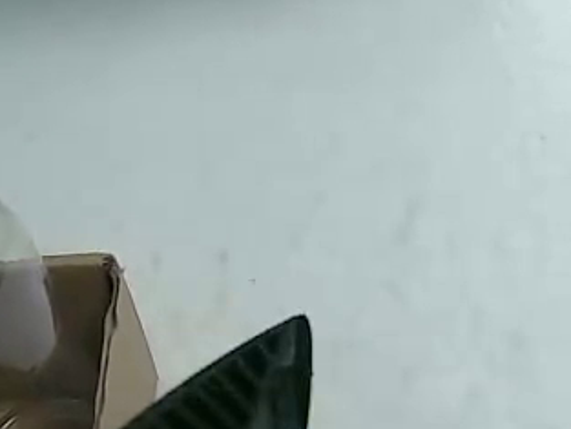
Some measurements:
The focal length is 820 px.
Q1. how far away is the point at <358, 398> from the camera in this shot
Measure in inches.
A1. approximately 9.2 in

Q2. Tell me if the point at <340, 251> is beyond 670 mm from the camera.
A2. no

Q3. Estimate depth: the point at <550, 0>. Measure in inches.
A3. approximately 15.0 in

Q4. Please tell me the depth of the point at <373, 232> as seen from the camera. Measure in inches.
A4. approximately 11.0 in

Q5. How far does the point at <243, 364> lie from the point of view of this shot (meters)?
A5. approximately 0.124 m

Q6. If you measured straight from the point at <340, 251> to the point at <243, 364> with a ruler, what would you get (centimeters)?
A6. approximately 15.4 cm

